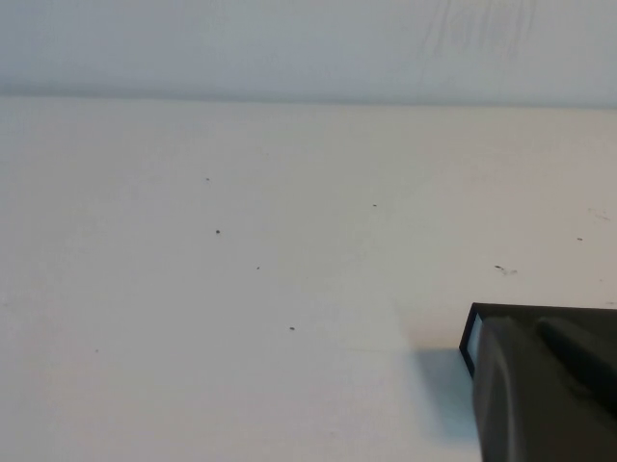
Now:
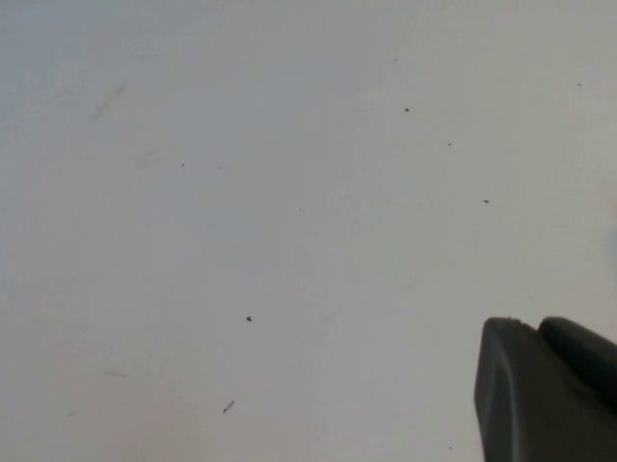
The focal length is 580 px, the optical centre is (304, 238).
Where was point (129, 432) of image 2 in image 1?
out of view
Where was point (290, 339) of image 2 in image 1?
out of view
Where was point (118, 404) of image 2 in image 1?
out of view
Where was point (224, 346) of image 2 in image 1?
out of view
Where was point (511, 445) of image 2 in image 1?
on the gripper
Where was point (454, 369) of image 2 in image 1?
out of view
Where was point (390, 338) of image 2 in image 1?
out of view
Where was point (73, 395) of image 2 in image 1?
out of view
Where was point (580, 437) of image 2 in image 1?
on the gripper
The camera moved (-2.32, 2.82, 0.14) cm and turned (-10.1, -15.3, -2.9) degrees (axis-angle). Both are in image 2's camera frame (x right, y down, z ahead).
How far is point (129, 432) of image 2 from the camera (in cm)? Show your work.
Same point in image 1: out of view, so can't triangulate
Depth by eye ≈ 23.7 cm
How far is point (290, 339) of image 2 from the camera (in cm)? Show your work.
Same point in image 1: out of view, so can't triangulate
Depth by eye ≈ 26.1 cm
